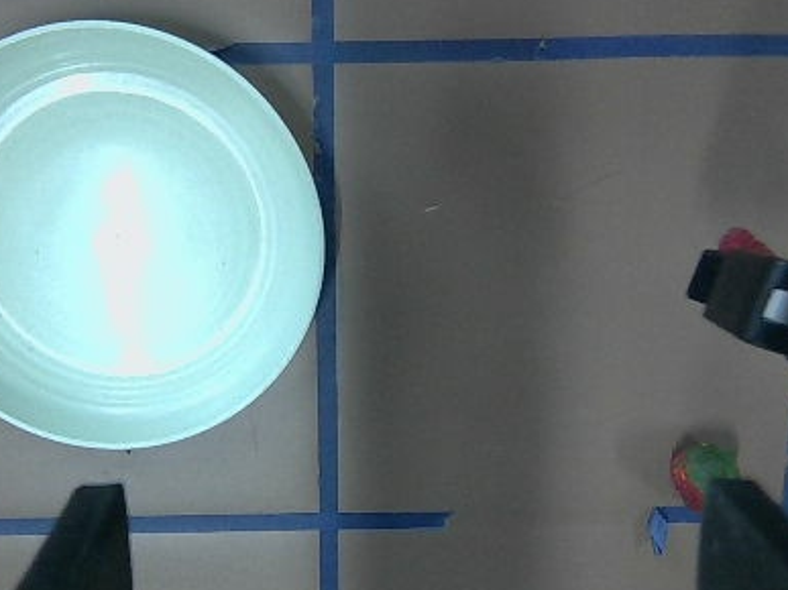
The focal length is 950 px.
Which way do you shift the gripper sideways to widen the gap between it and the mint-green plate at (104, 222)?
=> right
Does moving the gripper forward 39 centimeters result in the fingertips passing the mint-green plate at (104, 222)?
=> Yes
